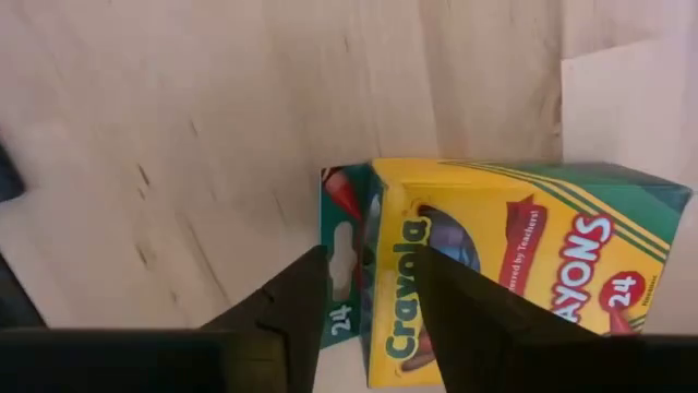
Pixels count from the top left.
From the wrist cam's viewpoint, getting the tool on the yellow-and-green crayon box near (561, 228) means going up.
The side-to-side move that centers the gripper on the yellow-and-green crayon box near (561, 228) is 5 centimetres right.
